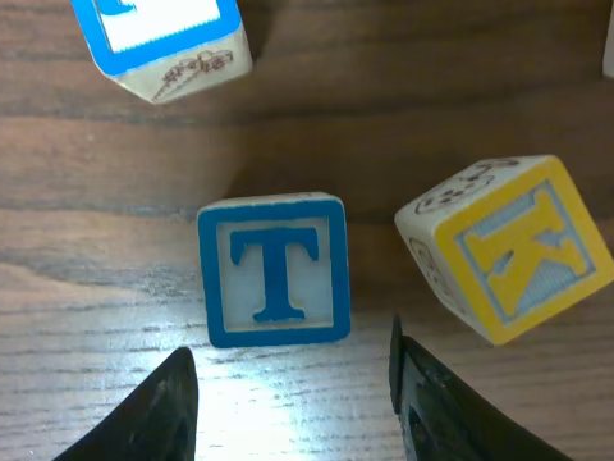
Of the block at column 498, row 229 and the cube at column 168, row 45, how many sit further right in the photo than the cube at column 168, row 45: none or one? one
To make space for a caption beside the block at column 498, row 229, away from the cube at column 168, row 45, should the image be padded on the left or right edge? right
